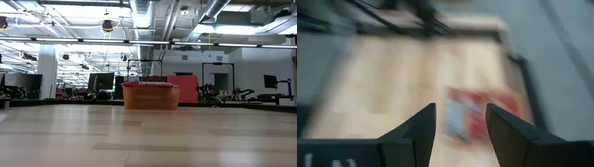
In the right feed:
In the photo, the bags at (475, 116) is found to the right of the gripper.
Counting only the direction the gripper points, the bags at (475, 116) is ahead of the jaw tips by 335 mm.
